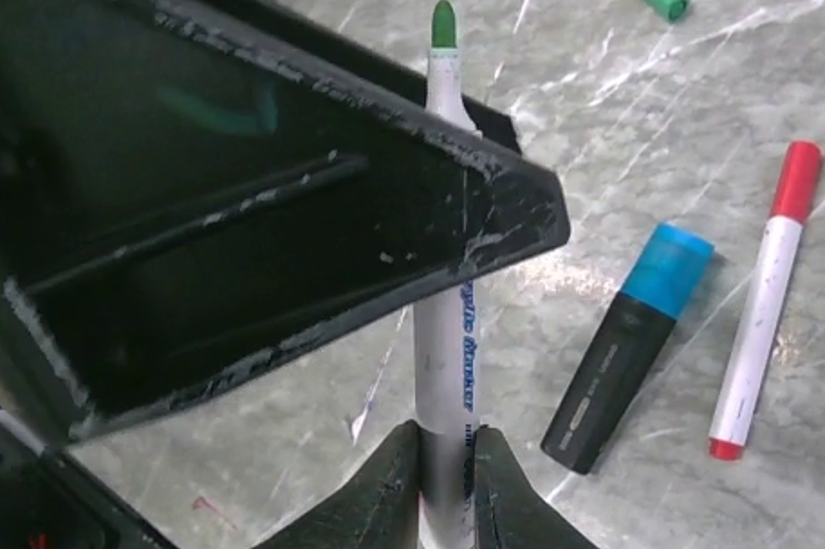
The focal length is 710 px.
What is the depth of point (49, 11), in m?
0.096
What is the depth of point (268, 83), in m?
0.106
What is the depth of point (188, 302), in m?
0.113
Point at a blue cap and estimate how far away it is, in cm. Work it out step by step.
Position in the image: (668, 268)
Opposite edges: (649, 306), (686, 231)
Apparent size = √((686 - 649)² + (306 - 231)²) = 84 px
True size ≈ 3.2 cm
Distance from the camera = focal length × true size / apparent size = 710 × 3.2 / 84 = 27.0 cm
